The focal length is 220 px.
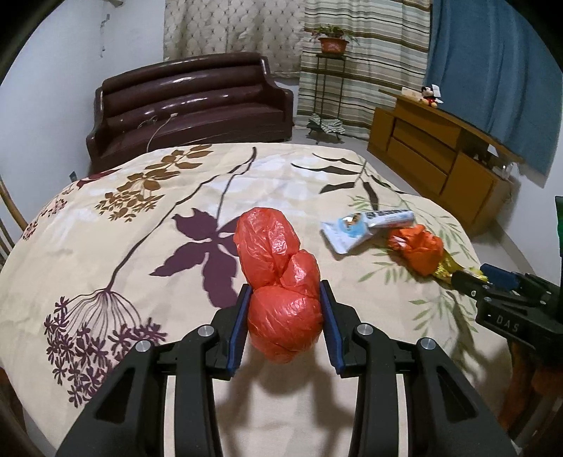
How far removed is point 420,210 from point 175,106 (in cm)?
216.5

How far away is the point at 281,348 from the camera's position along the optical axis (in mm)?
92

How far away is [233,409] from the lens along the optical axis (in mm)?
102

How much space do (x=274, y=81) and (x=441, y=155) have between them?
177.8cm

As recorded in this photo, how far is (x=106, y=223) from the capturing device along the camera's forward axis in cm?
21.6

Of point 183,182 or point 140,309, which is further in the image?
point 183,182

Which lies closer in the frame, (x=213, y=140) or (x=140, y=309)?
(x=140, y=309)

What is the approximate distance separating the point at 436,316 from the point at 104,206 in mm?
440

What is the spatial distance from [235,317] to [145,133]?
1.886 meters

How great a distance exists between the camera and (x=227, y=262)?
18.7cm

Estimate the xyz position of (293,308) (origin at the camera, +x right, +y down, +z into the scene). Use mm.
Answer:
(4, 33, 96)

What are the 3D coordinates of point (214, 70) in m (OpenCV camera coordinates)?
(-0.735, -1.737, 1.671)

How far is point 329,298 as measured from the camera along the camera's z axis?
99 mm

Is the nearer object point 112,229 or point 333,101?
point 112,229

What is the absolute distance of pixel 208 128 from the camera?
152.3 cm

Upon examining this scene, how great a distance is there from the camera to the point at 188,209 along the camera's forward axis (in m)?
0.239

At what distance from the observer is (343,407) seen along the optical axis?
4.12 inches
